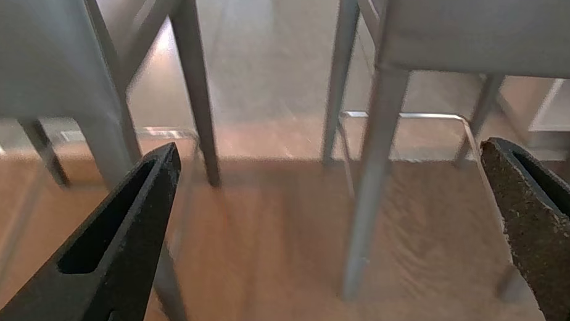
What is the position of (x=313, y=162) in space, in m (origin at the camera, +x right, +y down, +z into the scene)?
(0.079, 0.006, 1.104)

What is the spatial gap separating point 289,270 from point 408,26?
1.925 ft

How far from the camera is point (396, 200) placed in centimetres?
100.4

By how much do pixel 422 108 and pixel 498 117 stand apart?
0.800 feet

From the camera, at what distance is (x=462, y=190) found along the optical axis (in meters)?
1.036

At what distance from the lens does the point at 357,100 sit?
132.7cm

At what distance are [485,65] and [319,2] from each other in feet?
5.208

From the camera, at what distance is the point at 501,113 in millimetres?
1283

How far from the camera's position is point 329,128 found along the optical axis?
3.289 feet

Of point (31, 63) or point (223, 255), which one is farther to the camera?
point (223, 255)

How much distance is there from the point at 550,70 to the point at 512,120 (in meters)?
0.848

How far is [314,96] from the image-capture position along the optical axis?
134.2 centimetres

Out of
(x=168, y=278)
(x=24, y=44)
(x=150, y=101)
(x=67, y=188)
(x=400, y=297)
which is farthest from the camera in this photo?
(x=150, y=101)

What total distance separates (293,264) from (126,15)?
59.8cm

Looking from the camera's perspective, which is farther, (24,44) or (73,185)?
(73,185)

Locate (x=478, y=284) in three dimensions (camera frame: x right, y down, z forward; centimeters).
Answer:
(41.5, 26.7, 83.2)

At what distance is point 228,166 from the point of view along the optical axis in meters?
1.092

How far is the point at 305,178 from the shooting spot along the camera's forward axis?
3.477 ft

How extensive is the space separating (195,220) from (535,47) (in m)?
0.765

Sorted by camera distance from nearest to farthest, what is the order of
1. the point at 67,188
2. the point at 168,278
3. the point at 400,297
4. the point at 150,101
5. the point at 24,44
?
the point at 24,44
the point at 168,278
the point at 400,297
the point at 67,188
the point at 150,101

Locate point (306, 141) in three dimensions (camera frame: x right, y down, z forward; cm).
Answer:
(6.5, -5.5, 117.0)

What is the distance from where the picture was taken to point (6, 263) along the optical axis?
0.861 m
